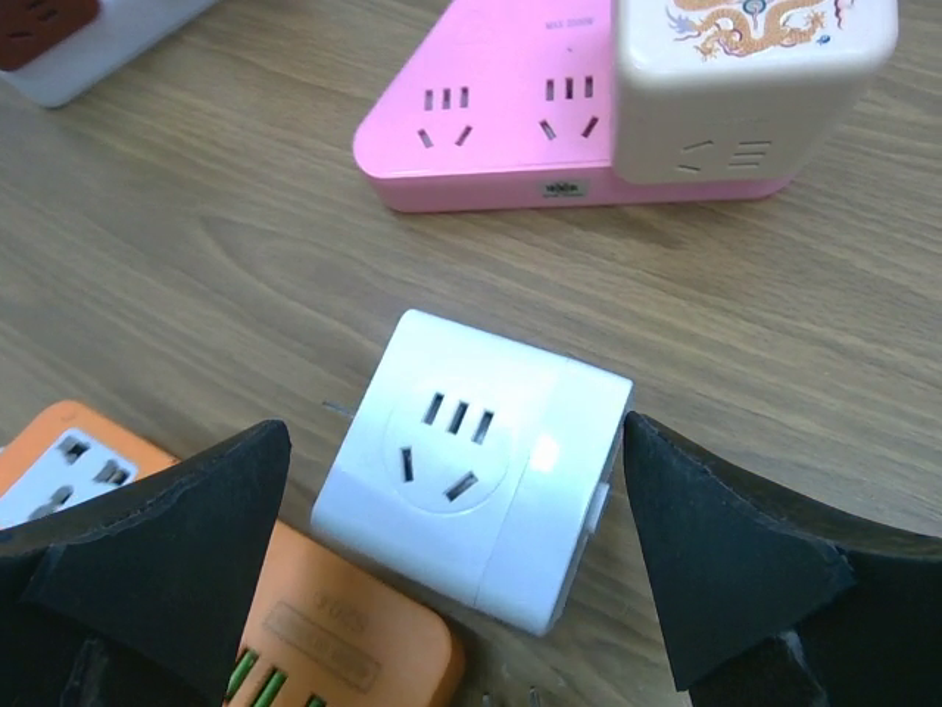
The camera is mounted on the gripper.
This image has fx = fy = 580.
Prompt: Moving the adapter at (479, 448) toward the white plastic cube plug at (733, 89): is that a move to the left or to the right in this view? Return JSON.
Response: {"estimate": "right"}

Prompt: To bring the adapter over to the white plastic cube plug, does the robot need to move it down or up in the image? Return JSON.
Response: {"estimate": "up"}

